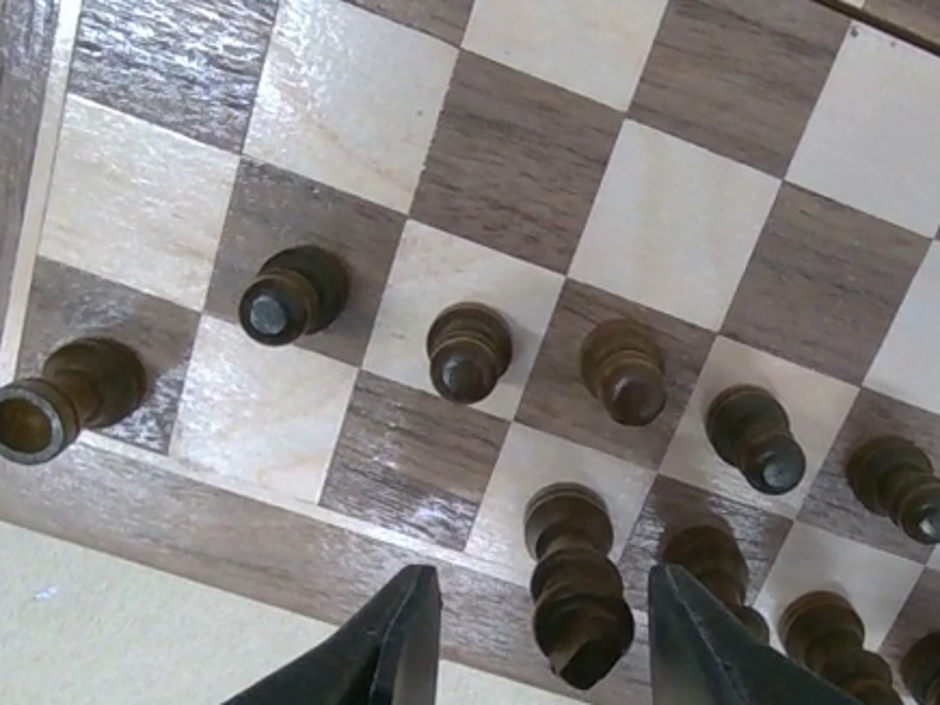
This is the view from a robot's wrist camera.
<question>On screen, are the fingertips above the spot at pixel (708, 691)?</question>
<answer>yes</answer>
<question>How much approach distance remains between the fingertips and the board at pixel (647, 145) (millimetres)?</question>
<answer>69</answer>
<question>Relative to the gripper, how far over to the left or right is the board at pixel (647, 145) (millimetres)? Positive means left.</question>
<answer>-18</answer>
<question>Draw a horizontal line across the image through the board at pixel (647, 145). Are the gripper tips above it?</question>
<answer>no</answer>
